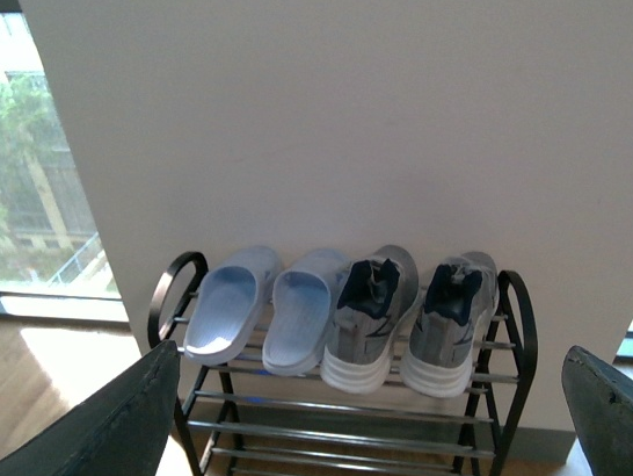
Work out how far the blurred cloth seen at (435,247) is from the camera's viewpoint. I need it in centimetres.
I can't spot any blurred cloth.

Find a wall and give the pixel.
(347,121)

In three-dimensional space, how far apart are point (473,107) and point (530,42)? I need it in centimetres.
8.5cm

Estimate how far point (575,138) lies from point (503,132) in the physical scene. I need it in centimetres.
8.3cm

